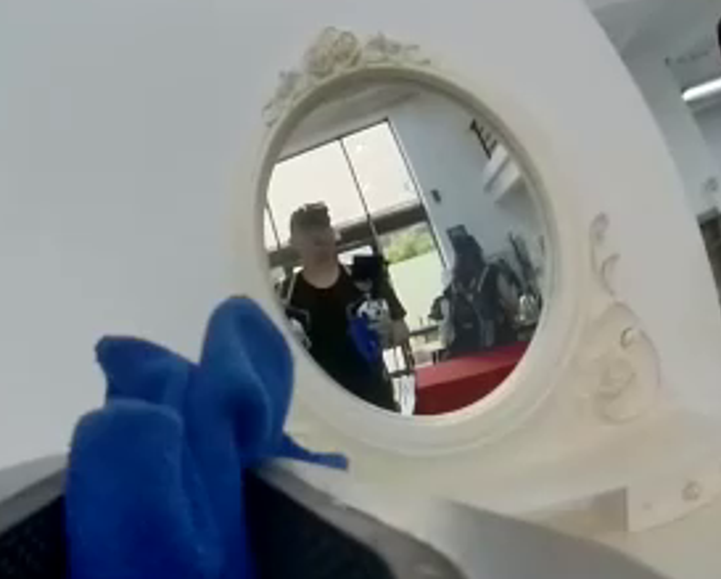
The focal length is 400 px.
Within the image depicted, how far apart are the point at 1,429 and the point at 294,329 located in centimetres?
80.2

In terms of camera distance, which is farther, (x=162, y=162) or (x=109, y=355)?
(x=162, y=162)

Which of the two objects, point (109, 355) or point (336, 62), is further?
point (336, 62)

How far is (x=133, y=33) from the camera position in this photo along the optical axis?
0.722 metres

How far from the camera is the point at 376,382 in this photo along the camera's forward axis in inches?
26.39

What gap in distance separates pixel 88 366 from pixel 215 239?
0.394 metres

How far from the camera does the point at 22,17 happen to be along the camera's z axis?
2.454ft

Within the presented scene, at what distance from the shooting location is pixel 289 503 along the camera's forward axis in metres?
0.091

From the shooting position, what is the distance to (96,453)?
0.068 m

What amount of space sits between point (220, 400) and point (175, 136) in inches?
30.26

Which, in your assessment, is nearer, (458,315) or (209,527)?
(209,527)

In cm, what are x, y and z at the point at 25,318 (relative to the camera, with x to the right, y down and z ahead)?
(-75.8, 8.5, 69.7)

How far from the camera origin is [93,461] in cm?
6.8

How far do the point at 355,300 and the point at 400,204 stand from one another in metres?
0.176

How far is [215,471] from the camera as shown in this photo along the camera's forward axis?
0.094m

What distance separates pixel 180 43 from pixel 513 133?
0.681 m

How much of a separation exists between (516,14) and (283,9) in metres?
0.448

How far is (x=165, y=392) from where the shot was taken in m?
0.093

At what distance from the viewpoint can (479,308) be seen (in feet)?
2.245

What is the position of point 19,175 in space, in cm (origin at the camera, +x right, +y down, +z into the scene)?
(-82.4, -29.1, 71.4)

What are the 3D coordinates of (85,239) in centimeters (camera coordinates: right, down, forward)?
(-57.2, -10.6, 70.1)
